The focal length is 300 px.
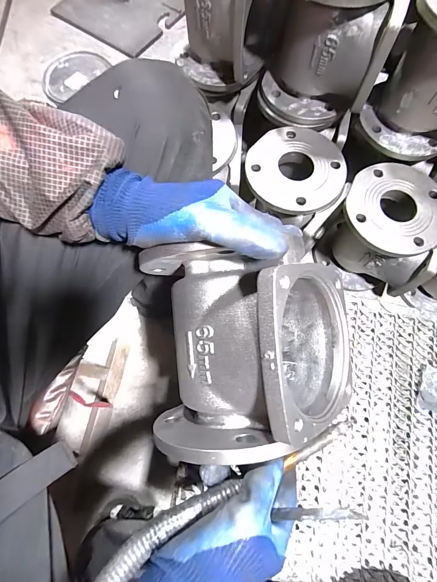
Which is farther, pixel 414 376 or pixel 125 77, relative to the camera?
pixel 414 376

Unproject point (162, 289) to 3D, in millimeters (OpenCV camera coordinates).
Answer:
(-86, -2, 479)

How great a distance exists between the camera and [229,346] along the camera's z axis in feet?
0.867

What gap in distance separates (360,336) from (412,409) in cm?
12.2

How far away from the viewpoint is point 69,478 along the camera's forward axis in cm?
56.1

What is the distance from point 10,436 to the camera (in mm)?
297

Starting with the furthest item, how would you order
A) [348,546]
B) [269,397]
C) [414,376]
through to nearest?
[414,376] → [348,546] → [269,397]

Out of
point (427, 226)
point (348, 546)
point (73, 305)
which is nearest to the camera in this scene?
point (73, 305)

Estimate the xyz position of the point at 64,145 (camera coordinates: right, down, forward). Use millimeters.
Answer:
(-109, -103, 225)

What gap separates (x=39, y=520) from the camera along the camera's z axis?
10.66 inches

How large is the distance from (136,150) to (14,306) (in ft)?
0.622

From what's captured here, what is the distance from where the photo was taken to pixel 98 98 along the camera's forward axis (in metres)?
0.276

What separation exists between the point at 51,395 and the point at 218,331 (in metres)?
0.275

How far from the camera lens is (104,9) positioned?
3.231ft

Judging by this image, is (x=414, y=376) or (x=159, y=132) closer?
(x=159, y=132)

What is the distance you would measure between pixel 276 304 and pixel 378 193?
0.420 meters

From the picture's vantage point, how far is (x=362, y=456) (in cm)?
40.4

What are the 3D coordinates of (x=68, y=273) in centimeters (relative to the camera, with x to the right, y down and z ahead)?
(-15.1, -1.7, 31.3)

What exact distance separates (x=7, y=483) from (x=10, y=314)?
154 millimetres

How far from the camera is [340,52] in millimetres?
471

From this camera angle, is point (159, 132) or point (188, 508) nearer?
point (188, 508)

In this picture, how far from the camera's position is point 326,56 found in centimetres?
48.3

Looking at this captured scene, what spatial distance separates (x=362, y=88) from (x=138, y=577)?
664 millimetres
